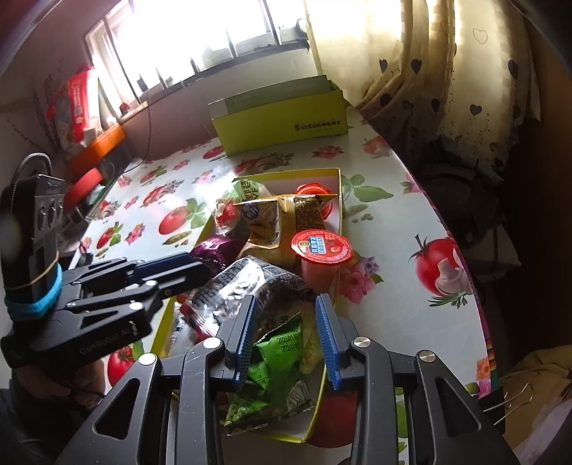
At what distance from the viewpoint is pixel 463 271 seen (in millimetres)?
162

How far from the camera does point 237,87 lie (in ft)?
1.82

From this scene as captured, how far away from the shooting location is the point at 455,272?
0.17 m

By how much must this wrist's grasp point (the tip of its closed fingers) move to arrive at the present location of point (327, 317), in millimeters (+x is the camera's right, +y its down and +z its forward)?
(18, -2, -32)

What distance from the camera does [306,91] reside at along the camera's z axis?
1.113 ft

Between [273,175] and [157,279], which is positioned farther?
[273,175]

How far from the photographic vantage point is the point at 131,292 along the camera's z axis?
109 millimetres

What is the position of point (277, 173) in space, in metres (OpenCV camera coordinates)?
(-0.011, -0.093, 0.282)

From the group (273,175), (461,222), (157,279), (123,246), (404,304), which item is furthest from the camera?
(461,222)

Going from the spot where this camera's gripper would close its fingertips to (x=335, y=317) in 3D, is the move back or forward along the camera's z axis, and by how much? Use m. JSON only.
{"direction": "back", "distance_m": 0.033}

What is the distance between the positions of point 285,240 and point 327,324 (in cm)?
9.8

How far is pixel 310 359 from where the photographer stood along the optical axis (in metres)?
0.14

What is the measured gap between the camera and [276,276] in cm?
15.7

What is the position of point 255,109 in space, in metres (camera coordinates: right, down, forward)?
(-0.060, -0.263, 0.373)

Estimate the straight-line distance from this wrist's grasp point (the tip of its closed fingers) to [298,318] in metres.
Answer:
0.02

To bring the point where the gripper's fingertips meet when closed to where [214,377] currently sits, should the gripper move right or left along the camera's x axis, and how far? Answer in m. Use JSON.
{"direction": "left", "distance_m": 0.026}

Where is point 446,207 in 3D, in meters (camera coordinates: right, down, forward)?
(0.391, -0.088, 0.424)

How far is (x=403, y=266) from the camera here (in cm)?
19.1

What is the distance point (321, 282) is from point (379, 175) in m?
0.21

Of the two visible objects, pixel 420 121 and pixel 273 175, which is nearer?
pixel 273 175

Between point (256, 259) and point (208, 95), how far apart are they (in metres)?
0.68

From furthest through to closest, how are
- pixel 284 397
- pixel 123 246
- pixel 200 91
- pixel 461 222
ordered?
1. pixel 200 91
2. pixel 461 222
3. pixel 123 246
4. pixel 284 397

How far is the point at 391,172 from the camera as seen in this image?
0.921 feet

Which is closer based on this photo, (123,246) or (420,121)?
(123,246)

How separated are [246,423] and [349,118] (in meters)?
0.56

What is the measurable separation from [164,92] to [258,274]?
797 mm

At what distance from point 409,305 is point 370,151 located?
0.903 feet
